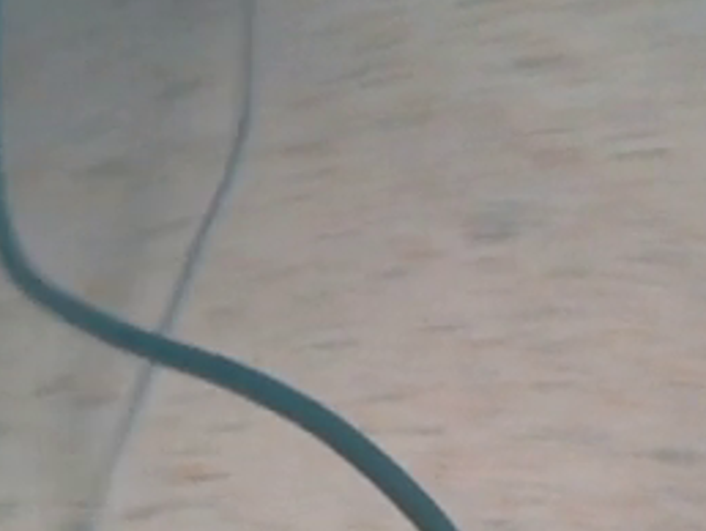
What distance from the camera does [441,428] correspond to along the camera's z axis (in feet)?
0.637

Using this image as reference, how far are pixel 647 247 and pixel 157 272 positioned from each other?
0.103 m

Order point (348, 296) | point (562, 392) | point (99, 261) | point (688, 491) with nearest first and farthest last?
point (99, 261) < point (348, 296) < point (562, 392) < point (688, 491)

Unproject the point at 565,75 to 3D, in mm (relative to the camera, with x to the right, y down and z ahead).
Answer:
(41, -36, 203)

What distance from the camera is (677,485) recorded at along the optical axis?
22.6cm

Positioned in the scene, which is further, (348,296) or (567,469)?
(567,469)

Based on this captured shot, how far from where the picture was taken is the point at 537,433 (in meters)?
0.205

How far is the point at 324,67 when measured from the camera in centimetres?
17.8

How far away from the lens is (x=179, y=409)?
0.558 feet

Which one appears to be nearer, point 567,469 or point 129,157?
point 129,157

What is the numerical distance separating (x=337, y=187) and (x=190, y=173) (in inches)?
0.99

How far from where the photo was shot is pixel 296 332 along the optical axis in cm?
17.9

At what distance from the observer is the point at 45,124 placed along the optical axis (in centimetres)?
15.8

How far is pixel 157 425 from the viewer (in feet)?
0.553

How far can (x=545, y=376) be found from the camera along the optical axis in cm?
20.6

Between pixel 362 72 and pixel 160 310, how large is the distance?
0.052 meters

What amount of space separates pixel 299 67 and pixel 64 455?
0.229 ft

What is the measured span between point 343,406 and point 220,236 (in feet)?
0.120

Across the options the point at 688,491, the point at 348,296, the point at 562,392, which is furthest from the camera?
the point at 688,491

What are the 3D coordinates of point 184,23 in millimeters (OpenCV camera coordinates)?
(-24, -36, 167)

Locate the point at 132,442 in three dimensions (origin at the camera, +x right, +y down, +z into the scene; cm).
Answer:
(-3.3, 2.7, 16.7)

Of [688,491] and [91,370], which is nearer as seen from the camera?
[91,370]
